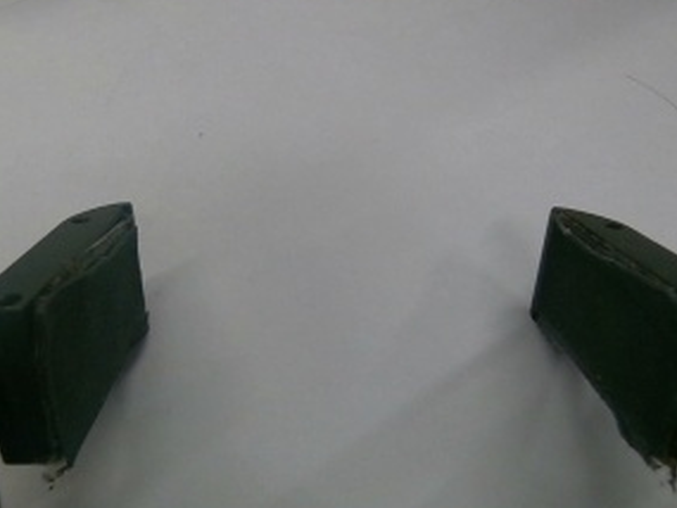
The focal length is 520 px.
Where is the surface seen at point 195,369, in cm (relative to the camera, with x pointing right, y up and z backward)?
(-2.7, -2.2, -9.6)

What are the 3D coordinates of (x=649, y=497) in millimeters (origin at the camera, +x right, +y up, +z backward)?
(52, -41, -89)

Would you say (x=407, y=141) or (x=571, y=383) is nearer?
(x=571, y=383)

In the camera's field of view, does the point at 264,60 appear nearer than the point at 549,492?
No

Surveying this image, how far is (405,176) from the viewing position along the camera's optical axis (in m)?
0.13

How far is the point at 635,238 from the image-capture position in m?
0.08

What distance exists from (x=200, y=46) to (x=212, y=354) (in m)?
0.10

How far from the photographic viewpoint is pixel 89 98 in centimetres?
13.5

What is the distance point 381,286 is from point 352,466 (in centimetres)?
3.6

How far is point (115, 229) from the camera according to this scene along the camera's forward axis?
7.9 cm

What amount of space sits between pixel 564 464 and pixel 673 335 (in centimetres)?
3.7

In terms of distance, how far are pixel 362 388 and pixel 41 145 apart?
9.8 centimetres

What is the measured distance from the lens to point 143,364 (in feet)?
0.31

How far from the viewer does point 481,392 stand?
97 millimetres

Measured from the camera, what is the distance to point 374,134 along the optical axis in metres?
0.13

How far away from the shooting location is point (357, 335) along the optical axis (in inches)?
4.01

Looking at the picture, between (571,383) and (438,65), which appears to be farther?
(438,65)

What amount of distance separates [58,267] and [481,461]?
0.07 metres

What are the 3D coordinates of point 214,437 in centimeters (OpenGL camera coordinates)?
(-2.2, -3.2, -8.9)

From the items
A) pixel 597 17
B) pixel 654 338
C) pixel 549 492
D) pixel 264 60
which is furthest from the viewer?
pixel 597 17

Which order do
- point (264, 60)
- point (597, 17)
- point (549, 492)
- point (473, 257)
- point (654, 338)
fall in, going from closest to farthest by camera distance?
point (654, 338), point (549, 492), point (473, 257), point (264, 60), point (597, 17)

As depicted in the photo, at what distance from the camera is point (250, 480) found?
8.6 centimetres
